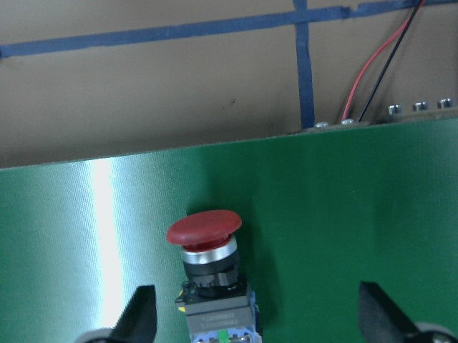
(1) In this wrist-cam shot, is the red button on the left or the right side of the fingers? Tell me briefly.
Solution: left
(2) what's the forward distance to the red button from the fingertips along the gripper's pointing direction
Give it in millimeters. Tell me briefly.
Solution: Still 13 mm.
